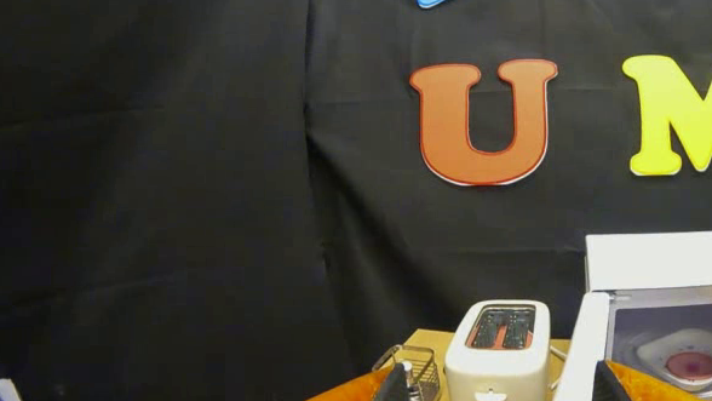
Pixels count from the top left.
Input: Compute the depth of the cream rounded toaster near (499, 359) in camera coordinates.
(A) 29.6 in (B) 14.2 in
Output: (B) 14.2 in
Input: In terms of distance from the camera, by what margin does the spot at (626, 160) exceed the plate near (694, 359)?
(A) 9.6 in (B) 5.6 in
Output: (A) 9.6 in
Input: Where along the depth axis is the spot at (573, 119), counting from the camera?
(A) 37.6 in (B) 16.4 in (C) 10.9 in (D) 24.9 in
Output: (D) 24.9 in
